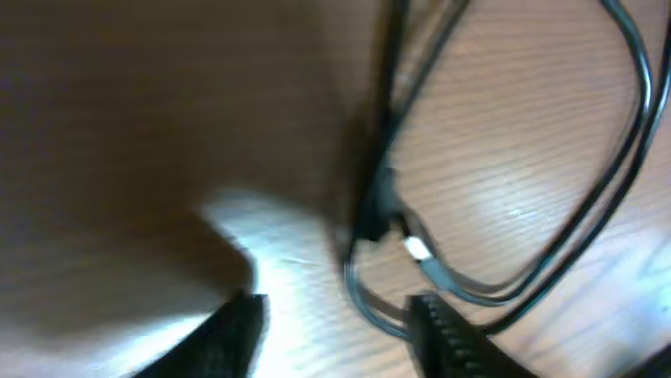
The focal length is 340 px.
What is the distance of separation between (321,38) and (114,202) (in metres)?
0.060

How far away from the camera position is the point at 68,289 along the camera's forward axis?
0.249 feet

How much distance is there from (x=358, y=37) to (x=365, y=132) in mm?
25

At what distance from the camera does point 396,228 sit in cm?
11.7

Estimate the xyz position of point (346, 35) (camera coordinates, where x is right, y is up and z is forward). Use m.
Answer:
(0.002, 0.038, 0.084)

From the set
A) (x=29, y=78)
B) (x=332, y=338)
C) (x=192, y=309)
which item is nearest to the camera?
(x=29, y=78)

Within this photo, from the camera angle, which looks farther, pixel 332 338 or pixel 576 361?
pixel 576 361

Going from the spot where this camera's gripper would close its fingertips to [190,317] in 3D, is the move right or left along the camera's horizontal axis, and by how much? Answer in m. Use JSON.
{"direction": "left", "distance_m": 0.040}

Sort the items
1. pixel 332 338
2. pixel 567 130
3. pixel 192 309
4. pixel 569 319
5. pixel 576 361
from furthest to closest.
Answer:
1. pixel 576 361
2. pixel 569 319
3. pixel 567 130
4. pixel 332 338
5. pixel 192 309

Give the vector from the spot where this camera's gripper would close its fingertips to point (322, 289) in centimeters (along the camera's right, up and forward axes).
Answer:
(-0.4, 0.1, 1.6)

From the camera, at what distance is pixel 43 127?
0.209 ft

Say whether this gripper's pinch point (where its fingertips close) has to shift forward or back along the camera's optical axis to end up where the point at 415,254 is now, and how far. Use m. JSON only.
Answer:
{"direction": "forward", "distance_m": 0.027}

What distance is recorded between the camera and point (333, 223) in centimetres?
10.4

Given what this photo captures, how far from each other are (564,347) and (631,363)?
18.7cm

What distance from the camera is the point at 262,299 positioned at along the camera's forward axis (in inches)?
3.99

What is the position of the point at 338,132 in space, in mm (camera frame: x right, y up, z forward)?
(0, 15, 93)

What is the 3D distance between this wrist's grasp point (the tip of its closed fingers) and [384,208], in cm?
3.4

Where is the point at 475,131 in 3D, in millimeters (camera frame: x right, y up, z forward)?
(48, 20, 118)

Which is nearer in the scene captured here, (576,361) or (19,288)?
(19,288)

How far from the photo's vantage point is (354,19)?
0.084 meters

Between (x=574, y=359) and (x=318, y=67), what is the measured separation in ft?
0.977

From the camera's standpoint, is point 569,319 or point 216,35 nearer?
point 216,35

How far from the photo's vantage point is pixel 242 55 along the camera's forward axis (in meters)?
0.075

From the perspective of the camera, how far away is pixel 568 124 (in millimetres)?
142

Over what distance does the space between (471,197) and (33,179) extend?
128 millimetres

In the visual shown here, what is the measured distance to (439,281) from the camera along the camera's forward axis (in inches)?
5.36

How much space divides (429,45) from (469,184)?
54mm
